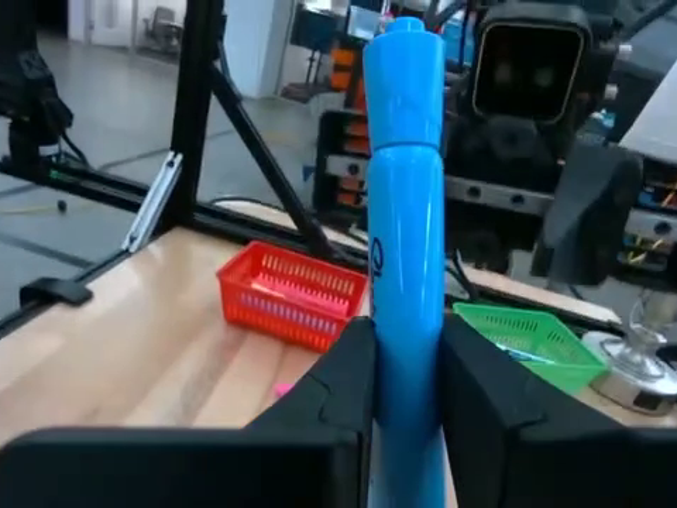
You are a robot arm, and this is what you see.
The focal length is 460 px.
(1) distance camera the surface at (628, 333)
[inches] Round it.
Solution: 22 in.
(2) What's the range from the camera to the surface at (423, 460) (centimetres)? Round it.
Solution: It's 9 cm away.
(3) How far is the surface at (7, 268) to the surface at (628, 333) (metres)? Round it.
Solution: 2.10 m
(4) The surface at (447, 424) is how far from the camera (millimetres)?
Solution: 86 mm, roughly.
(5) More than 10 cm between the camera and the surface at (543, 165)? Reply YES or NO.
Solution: YES
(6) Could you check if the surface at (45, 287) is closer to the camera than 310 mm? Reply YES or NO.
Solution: NO
